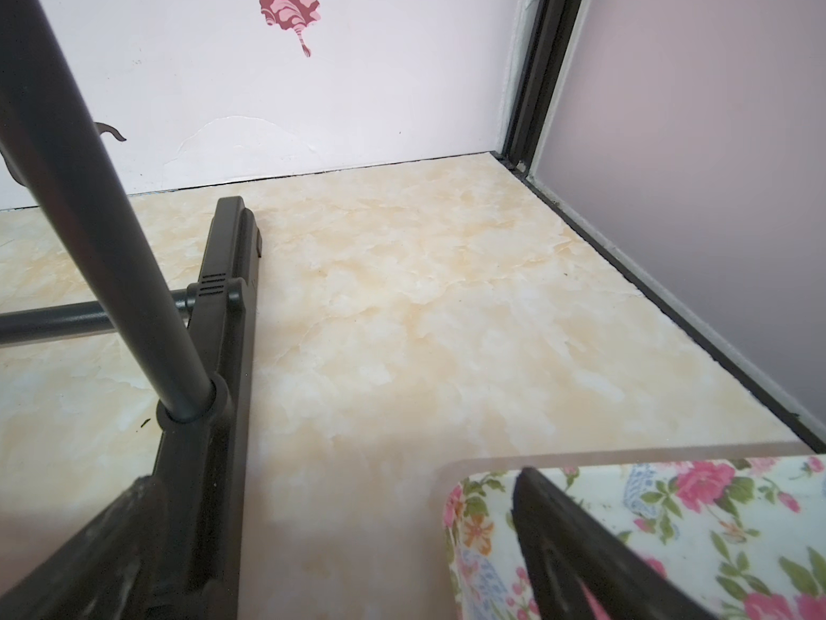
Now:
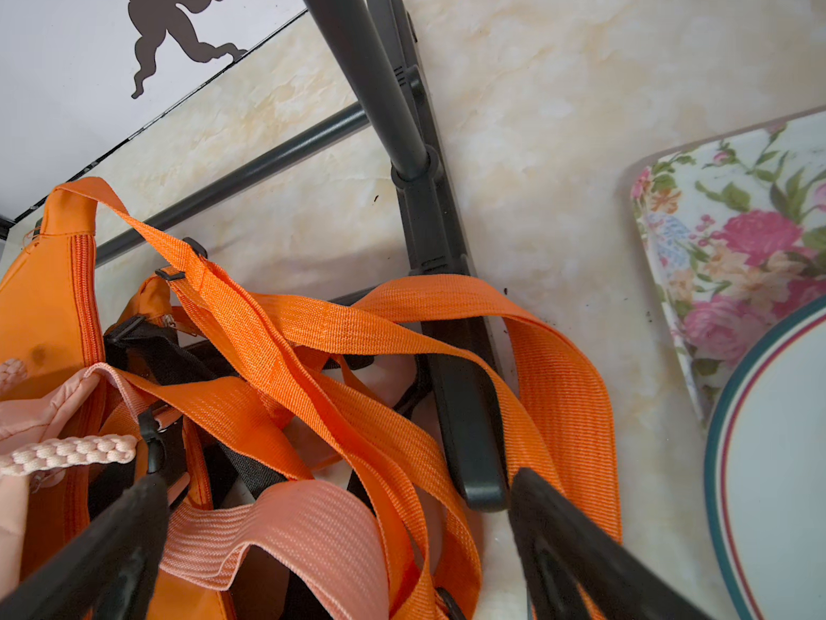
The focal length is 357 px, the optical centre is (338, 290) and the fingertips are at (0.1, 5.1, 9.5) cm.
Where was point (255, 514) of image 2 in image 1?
out of view
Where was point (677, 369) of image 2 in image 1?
out of view
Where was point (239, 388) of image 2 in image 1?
out of view
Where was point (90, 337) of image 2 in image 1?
out of view
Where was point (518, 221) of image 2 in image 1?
[314, 514]
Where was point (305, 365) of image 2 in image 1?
out of view
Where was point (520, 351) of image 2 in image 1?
out of view
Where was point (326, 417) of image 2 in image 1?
out of view
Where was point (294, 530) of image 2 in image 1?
out of view
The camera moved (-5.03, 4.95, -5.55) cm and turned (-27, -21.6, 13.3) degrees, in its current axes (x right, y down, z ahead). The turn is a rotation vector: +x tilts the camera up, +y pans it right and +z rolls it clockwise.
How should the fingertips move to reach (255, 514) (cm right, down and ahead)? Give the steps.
Match in image 1: out of view, so can't triangulate
Estimated depth ≈ 17.8 cm
Right of the camera ≈ -4.1 cm
Down from the camera ≈ 10.4 cm
From the fingertips = (right, down, depth) − fingertips = (-4.1, 10.4, 17.8) − (0.1, 5.1, 9.5) = (-4.2, 5.3, 8.3) cm
Between the fingers? no
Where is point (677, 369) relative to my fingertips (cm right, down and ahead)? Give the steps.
Match in image 1: out of view, so can't triangulate
Estimated depth ≈ 18.1 cm
Right of the camera ≈ 17.2 cm
Down from the camera ≈ 3.8 cm
From the fingertips = (right, down, depth) − fingertips = (17.2, 3.8, 18.1) − (0.1, 5.1, 9.5) = (17.1, -1.3, 8.6) cm
Between the fingers? no
